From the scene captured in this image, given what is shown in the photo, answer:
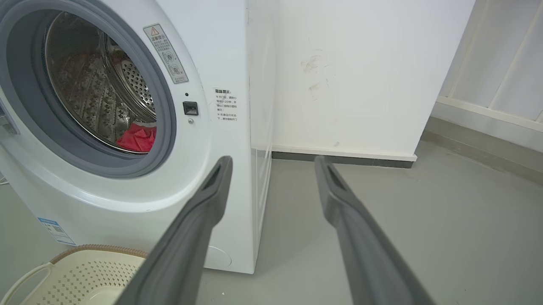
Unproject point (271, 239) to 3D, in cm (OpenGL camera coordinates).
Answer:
(0.5, -29.2, -68.2)

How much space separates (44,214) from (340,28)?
1065 millimetres

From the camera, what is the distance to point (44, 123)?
415mm

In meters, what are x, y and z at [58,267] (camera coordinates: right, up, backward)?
(-0.480, -0.270, -0.448)

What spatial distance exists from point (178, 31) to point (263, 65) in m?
0.18

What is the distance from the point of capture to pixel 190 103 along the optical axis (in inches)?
13.03

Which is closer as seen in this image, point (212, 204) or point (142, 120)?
point (212, 204)

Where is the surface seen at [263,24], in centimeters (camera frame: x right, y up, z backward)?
(-1.1, 22.4, -37.0)

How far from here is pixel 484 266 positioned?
1.945ft

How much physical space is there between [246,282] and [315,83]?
0.75 m

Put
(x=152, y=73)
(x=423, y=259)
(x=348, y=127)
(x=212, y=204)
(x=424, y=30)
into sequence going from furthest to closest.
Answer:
(x=348, y=127), (x=424, y=30), (x=423, y=259), (x=152, y=73), (x=212, y=204)

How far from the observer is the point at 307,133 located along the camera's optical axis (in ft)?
3.24

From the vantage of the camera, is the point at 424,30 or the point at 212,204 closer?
the point at 212,204

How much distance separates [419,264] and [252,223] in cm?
54.4

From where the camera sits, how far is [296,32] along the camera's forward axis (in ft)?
2.54

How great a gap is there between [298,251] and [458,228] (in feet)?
1.93

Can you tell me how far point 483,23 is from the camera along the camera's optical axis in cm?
99.4

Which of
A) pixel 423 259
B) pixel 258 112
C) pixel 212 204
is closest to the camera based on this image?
pixel 212 204

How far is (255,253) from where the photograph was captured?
1.740 ft

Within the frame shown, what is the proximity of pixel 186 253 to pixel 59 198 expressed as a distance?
631 mm

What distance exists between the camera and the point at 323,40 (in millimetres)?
774

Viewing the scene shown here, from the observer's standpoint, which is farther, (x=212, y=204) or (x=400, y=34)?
(x=400, y=34)

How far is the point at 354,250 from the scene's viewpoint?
6.8 cm
